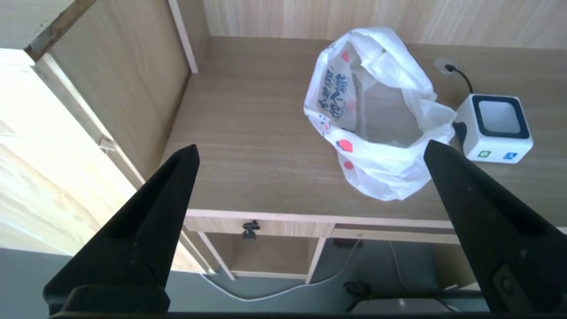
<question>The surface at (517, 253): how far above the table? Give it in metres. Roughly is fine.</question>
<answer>0.36 meters</answer>
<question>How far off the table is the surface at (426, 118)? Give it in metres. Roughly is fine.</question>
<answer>0.05 meters</answer>
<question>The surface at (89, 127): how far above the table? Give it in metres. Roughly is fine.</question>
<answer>0.13 meters</answer>
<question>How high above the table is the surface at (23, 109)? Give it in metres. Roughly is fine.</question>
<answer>0.17 meters</answer>
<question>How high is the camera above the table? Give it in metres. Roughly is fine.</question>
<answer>0.44 meters</answer>
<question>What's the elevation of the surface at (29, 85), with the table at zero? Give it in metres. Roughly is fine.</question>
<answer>0.21 meters</answer>
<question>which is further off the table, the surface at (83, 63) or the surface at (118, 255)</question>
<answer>the surface at (118, 255)</answer>
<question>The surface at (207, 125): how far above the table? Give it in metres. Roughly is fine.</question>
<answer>0.00 meters</answer>
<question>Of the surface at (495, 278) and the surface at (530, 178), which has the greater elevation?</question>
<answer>the surface at (495, 278)</answer>
